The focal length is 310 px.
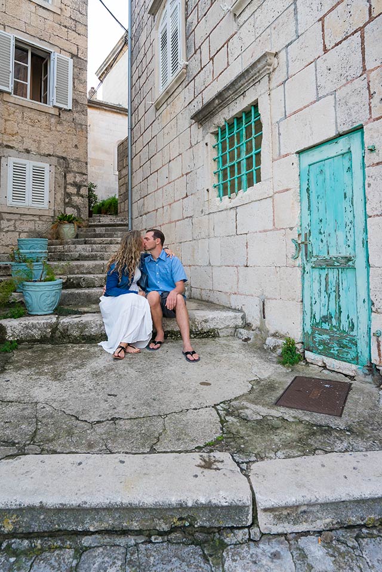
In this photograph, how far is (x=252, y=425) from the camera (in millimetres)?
1877

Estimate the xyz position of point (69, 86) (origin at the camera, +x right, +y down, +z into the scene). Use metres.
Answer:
(-3.09, -5.09, 7.98)

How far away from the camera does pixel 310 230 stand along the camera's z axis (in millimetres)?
2947

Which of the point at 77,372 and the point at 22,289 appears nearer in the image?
the point at 77,372

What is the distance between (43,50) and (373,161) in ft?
29.3

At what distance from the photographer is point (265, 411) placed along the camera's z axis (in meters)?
2.05

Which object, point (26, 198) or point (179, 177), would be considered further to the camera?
point (26, 198)

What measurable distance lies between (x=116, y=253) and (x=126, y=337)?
923 millimetres

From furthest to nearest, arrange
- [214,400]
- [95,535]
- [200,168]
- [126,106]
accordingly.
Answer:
[126,106]
[200,168]
[214,400]
[95,535]

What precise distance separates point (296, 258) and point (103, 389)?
2.10 meters

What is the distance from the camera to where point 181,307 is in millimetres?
3260

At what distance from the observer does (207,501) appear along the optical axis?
4.25 feet

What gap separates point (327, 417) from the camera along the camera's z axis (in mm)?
1959

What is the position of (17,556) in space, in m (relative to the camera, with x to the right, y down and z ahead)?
(-0.66, 1.03, 1.20)

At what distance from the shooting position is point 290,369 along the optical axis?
2.85 meters

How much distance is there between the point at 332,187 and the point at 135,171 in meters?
5.41

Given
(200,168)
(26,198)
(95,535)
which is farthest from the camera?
(26,198)

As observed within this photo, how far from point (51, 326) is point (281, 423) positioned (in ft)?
8.60

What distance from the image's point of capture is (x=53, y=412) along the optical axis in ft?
6.62

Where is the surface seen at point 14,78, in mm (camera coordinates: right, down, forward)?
(-4159, -4874, 7383)

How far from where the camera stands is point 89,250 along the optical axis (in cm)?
618

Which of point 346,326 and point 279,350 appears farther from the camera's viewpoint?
point 279,350

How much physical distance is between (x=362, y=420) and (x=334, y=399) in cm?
29
